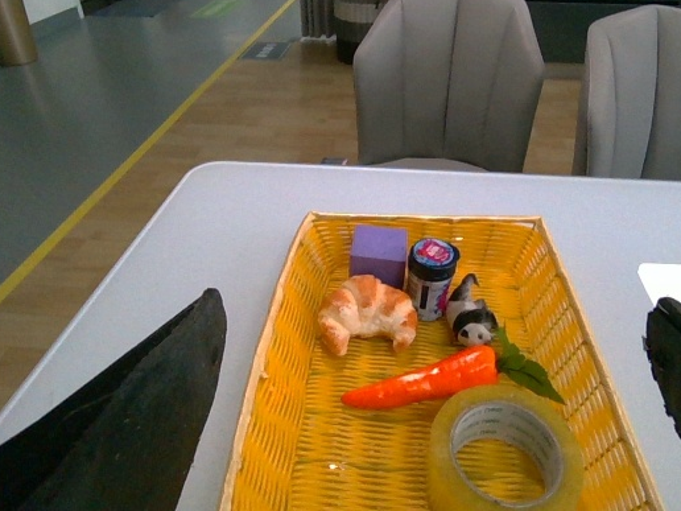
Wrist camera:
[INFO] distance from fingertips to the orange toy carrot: 0.38m
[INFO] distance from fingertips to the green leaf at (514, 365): 0.40m
